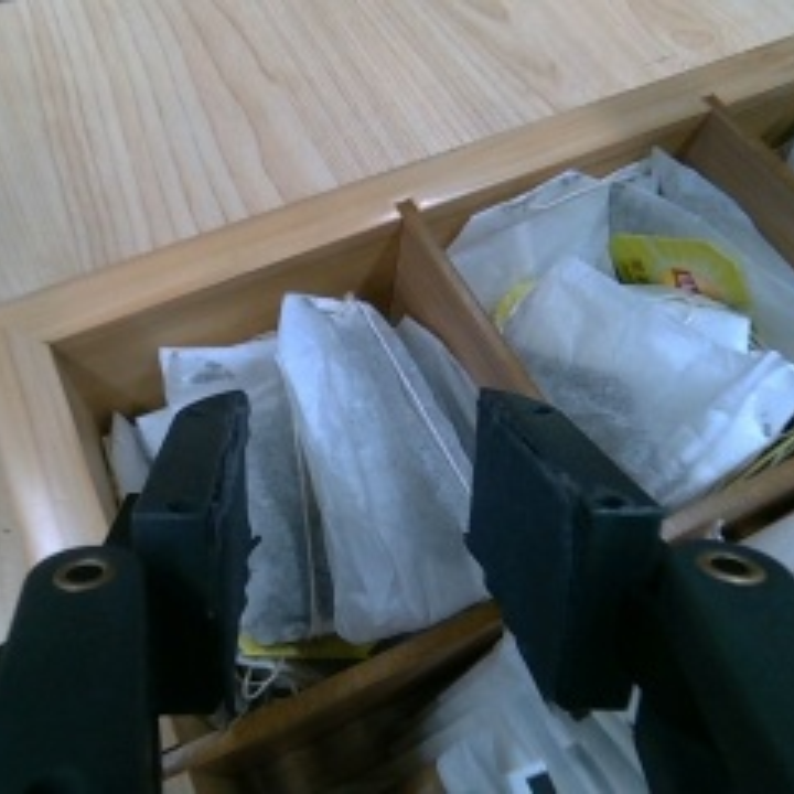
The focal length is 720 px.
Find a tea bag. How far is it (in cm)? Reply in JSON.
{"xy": [385, 458], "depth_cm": 11.5}
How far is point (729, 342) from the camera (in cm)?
12.3
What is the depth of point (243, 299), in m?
0.13
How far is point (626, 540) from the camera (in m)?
0.07
